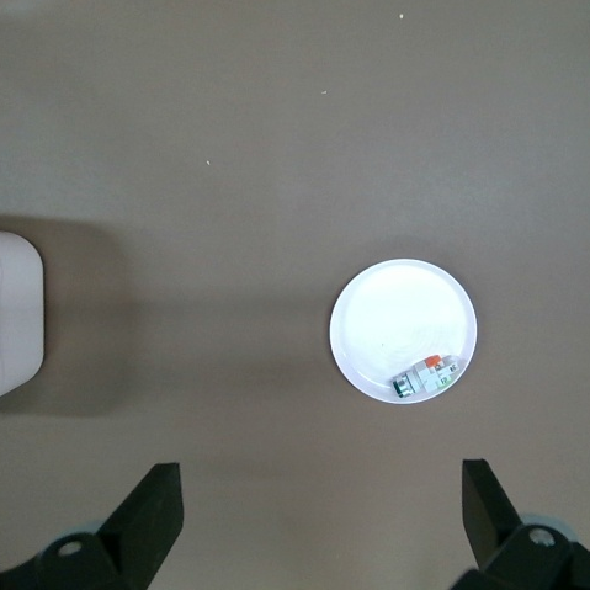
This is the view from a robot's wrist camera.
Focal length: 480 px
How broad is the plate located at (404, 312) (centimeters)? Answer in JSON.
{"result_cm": 18.3}
